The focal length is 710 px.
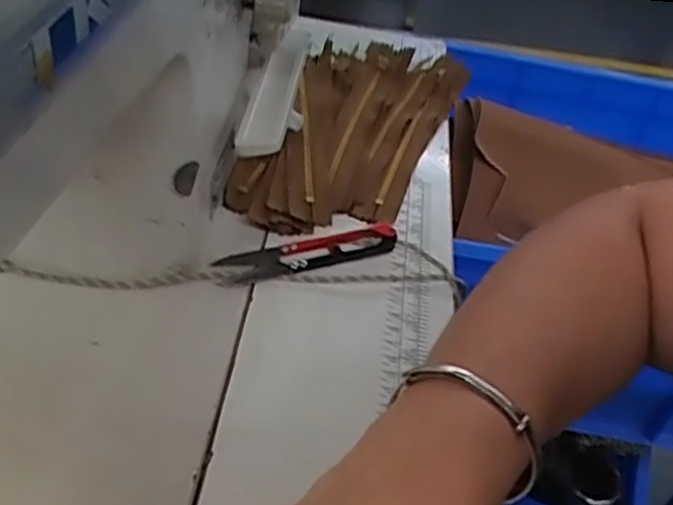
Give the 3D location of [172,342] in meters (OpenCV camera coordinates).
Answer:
(-0.081, 0.044, 0.350)

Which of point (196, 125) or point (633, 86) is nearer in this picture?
point (196, 125)

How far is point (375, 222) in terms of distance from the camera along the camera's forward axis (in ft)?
1.376

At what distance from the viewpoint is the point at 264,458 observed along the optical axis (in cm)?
30.5

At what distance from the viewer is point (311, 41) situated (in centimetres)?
57.2

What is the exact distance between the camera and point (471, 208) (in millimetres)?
642

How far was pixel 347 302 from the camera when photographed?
0.382 metres

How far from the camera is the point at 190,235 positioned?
36.5cm

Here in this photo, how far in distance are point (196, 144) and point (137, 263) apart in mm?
71

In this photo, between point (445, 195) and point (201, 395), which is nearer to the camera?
point (201, 395)

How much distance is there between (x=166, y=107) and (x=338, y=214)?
149mm

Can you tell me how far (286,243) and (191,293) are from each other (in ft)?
0.206

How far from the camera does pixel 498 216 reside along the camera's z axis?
63.3 cm

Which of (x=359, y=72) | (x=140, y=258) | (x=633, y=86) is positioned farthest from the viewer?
(x=633, y=86)

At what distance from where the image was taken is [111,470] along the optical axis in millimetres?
296

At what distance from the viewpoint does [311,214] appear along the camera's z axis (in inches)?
16.45

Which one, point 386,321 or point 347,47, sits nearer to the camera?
point 386,321

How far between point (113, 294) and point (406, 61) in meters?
0.285

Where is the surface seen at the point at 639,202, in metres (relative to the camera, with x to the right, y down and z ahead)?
(0.141, -0.023, 0.331)

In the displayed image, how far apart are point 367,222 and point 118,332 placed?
155 mm

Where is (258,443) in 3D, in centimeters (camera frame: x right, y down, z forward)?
(-3.4, 8.3, 31.0)

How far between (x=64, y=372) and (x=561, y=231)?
24.7cm

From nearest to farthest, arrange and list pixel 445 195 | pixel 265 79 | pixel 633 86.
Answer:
pixel 265 79 < pixel 445 195 < pixel 633 86
